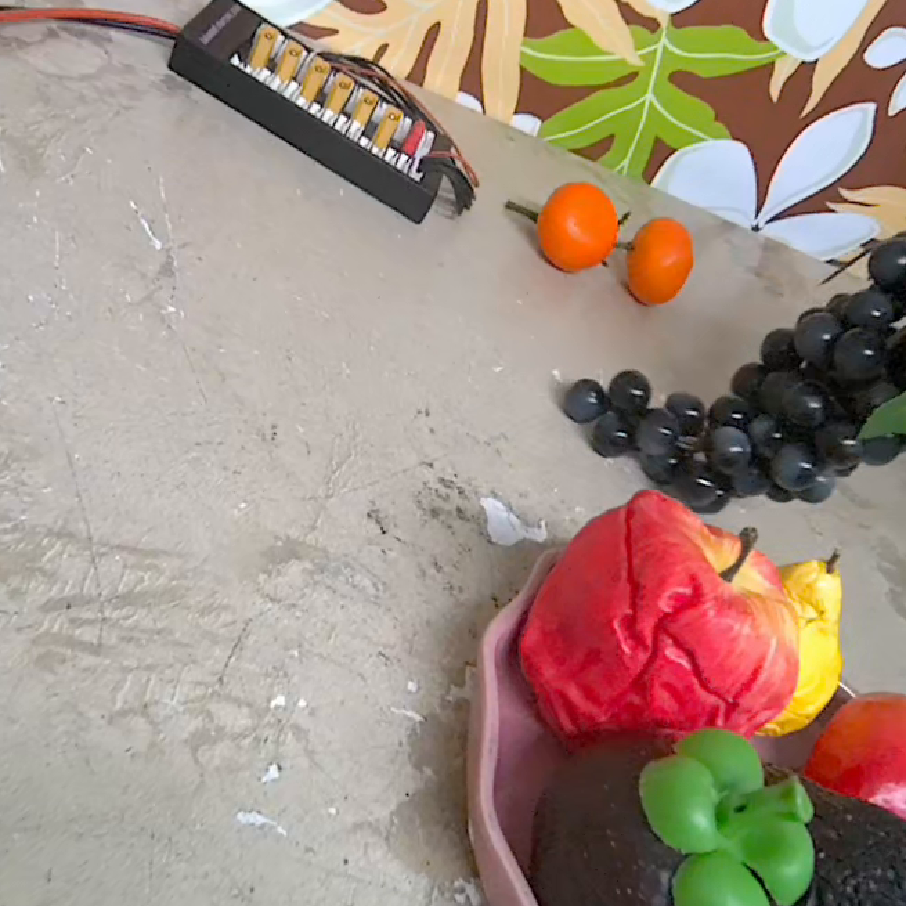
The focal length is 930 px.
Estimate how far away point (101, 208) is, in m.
0.348
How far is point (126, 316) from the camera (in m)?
0.319
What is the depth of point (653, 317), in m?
0.528
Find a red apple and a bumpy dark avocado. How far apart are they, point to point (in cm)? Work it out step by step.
Red apple: at (664, 618), depth ≈ 24.5 cm
Bumpy dark avocado: at (895, 901), depth ≈ 23.1 cm
Gap in the image plane ≈ 8.3 cm
Depth gap = 24.5 - 23.1 = 1.4 cm
Distance = √(gap in the image plane² + depth gap²) = √(8.3² + 1.4²) = 8.4 cm
